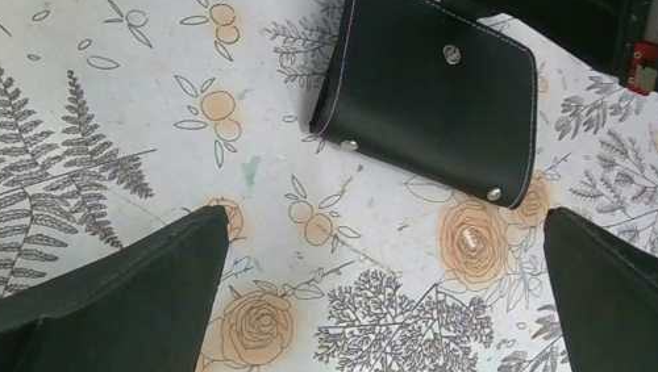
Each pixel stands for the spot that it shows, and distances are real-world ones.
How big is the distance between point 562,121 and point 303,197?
156mm

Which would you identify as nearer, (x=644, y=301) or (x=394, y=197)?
(x=644, y=301)

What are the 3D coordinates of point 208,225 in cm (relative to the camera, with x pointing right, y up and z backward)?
(-2.8, -0.9, -14.0)

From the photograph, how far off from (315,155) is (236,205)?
1.48 inches

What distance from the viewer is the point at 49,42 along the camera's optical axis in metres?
0.194

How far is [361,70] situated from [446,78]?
0.042 m

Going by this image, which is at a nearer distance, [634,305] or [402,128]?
[634,305]

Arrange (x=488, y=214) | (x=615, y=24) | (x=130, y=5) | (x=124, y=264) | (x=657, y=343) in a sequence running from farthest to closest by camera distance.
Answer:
(x=488, y=214) > (x=130, y=5) > (x=615, y=24) > (x=124, y=264) > (x=657, y=343)

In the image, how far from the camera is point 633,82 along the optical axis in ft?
0.560

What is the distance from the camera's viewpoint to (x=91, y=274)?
0.105 metres

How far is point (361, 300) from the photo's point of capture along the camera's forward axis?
0.749ft

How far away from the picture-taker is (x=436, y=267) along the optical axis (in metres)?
0.245

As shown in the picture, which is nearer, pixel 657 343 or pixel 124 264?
pixel 657 343

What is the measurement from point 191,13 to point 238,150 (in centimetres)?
5.4

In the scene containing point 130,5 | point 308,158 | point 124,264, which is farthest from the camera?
point 308,158

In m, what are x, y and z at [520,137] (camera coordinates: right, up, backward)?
(0.088, 0.022, -0.252)

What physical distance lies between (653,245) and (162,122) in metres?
0.272

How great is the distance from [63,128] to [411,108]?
0.125 m

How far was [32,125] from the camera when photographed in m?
0.189

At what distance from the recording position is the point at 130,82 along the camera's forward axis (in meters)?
0.203

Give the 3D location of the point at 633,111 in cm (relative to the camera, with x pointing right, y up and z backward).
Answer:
(18.3, 4.5, -31.9)

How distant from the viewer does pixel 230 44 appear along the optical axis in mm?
220

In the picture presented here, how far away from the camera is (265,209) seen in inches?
8.54
